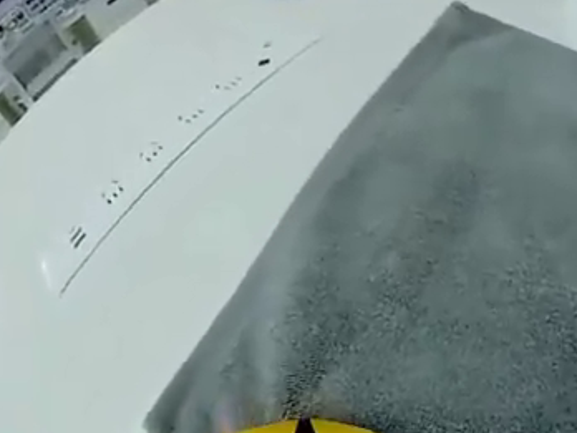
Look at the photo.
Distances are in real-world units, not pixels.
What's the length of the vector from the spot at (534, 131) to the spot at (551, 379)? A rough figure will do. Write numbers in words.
thirteen centimetres
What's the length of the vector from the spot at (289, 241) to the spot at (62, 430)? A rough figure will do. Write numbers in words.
seventeen centimetres
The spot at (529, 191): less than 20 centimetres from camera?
yes
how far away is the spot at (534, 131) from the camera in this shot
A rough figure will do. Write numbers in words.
fifteen centimetres
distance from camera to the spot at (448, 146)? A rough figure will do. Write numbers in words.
sixteen centimetres
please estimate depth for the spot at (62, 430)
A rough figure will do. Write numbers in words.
fourteen centimetres
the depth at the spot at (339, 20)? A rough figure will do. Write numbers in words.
thirty centimetres
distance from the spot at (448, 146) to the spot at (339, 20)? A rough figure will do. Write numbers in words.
twenty centimetres
